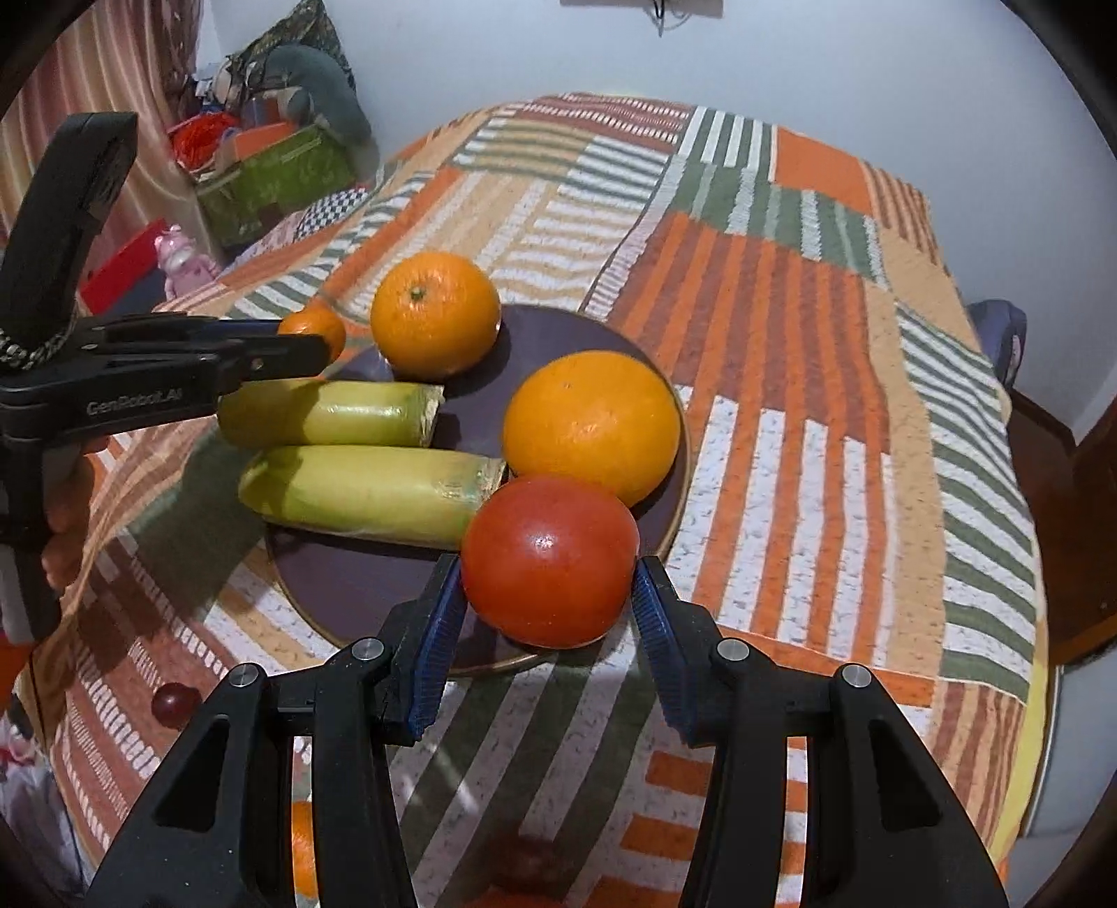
Can the hand, opened 7cm, get around the red tomato at 549,553? (yes/no)
=> Yes.
How far from the camera would you say the larger orange at 436,307 is?
=> 18.4cm.
ok so the red tomato at 549,553 and the dark purple plate, which one is further away from the camera in this shot
=> The dark purple plate.
